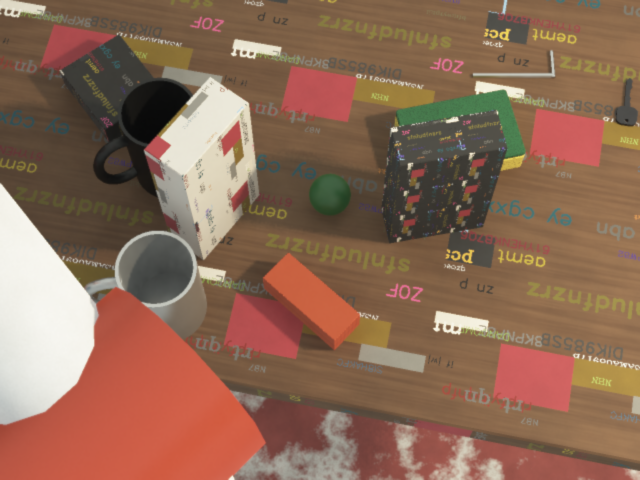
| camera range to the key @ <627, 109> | 1.194 m |
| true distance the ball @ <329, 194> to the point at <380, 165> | 0.080 m |
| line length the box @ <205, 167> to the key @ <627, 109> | 0.451 m |
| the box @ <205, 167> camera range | 0.998 m |
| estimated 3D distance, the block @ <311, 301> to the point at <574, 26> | 0.412 m |
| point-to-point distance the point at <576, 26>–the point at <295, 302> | 0.424 m |
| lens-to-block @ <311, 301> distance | 1.089 m |
